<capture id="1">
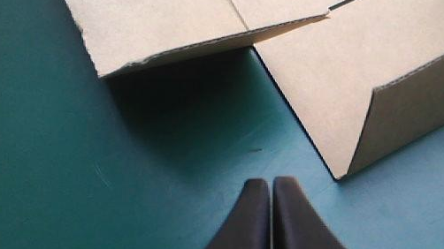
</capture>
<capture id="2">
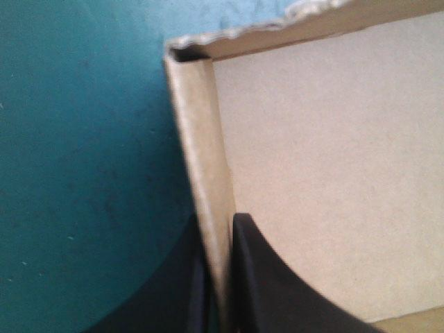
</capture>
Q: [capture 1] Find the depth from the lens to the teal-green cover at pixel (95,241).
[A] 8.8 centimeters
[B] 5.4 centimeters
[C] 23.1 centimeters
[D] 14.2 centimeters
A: [C]
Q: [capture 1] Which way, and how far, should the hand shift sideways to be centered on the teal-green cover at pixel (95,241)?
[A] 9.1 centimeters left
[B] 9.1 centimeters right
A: [A]
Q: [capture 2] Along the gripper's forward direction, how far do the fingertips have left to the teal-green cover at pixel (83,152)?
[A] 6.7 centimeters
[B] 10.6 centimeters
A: [A]
